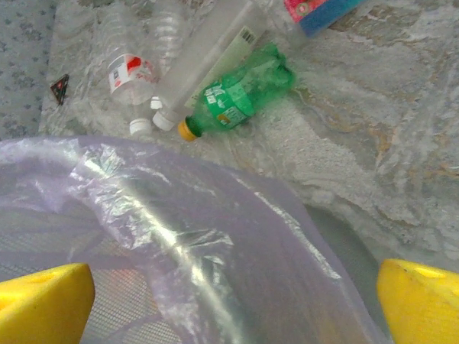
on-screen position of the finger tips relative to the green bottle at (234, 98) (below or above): below
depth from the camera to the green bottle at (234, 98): 34.0 cm
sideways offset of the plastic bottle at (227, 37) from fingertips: left: 0.6 cm
